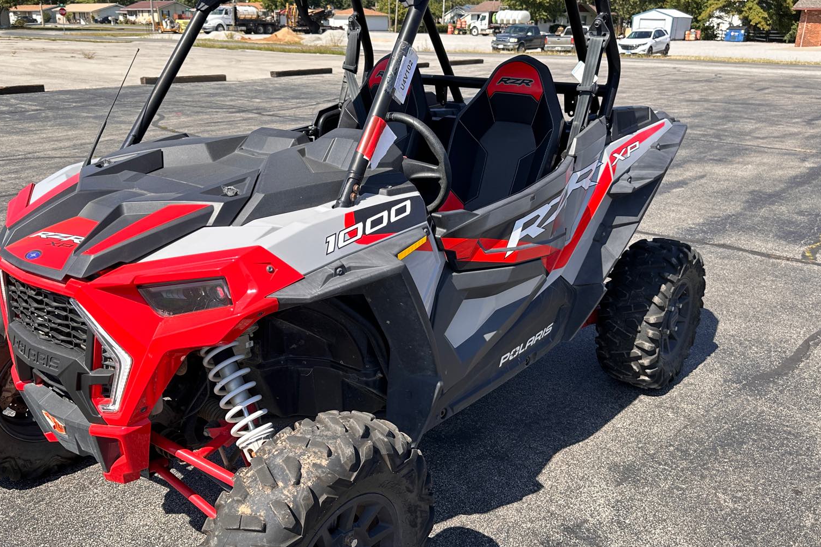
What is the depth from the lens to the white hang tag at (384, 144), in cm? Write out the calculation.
Edges: (390, 127), (371, 169)
Real size across the line of sight: about 15.4 cm
Size in the image = sqrt((390 - 371)^2 + (169 - 127)^2) = 46 px
Focal length: about 770 px
Depth = focal length * real size / size in the image = 770 * 15.4 / 46 = 257.8 cm
